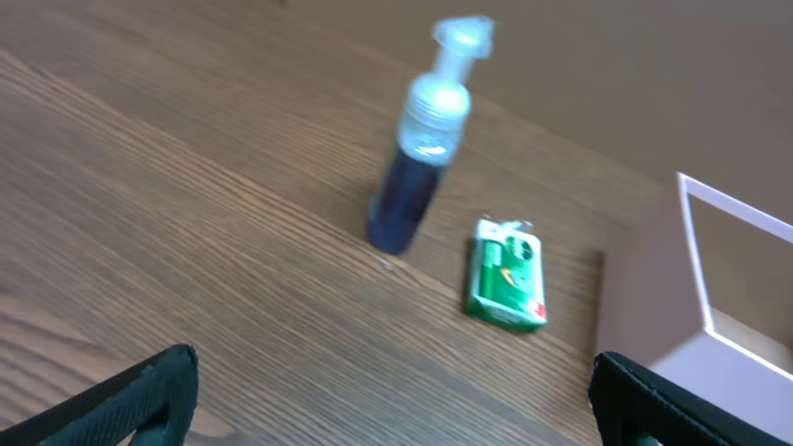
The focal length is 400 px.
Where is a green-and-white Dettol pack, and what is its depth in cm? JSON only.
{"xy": [504, 302], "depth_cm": 28.6}
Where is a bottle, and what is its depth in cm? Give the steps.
Pixel: (436, 110)
Edge pixels: (400, 122), (459, 142)
Span in pixels = √((459 - 400)² + (142 - 122)²) = 62 px
Physical span ≈ 4.1 cm
Distance from the camera = focal length × physical span / span in pixels = 400 × 4.1 / 62 = 26.5 cm
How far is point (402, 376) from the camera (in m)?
0.252
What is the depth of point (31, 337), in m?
0.209
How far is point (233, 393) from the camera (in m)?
0.217
